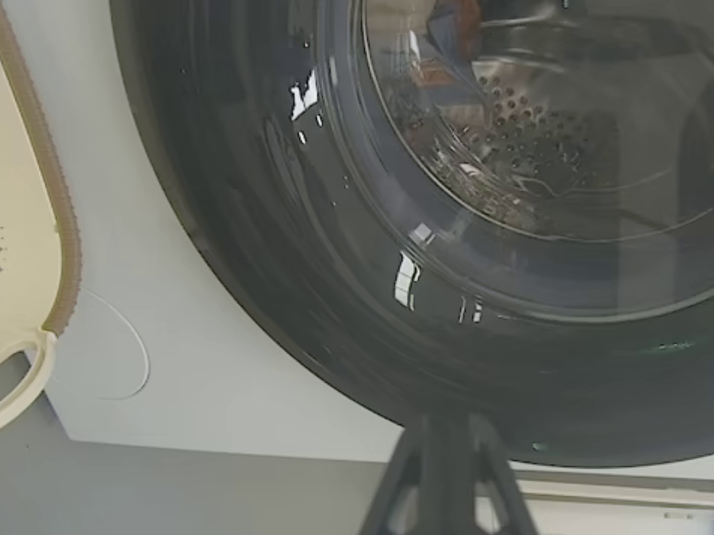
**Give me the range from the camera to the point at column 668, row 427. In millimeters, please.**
~417 mm

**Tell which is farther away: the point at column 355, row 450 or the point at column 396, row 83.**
the point at column 355, row 450

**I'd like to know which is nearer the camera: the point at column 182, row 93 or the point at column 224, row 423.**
the point at column 182, row 93

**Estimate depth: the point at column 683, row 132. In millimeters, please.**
~391 mm

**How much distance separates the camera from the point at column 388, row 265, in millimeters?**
~456 mm

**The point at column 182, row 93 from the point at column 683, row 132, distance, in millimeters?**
~267 mm

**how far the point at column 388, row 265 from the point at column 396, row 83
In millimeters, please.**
~107 mm

